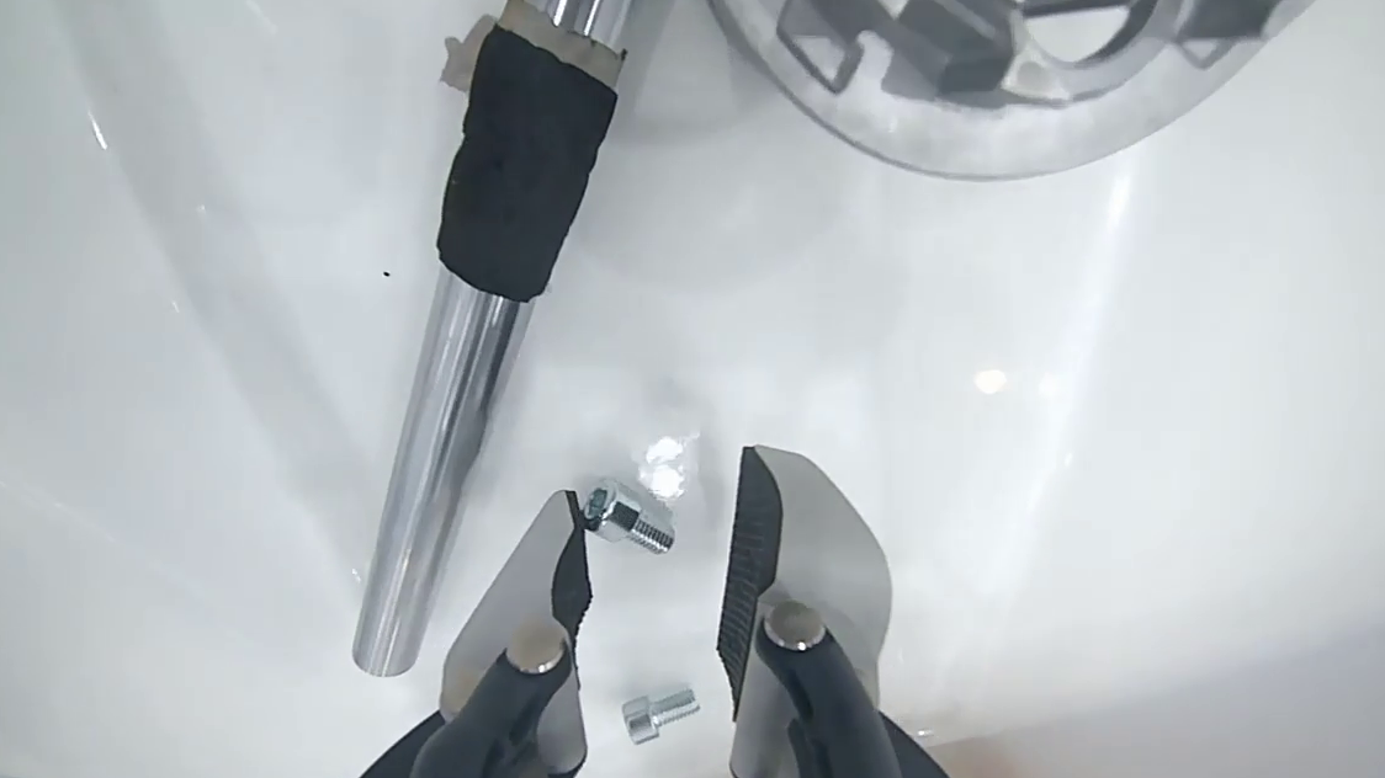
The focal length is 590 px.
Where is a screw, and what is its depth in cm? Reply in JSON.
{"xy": [645, 715], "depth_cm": 19.6}
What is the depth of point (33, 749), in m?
0.191
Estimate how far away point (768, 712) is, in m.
0.082
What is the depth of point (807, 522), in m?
0.101
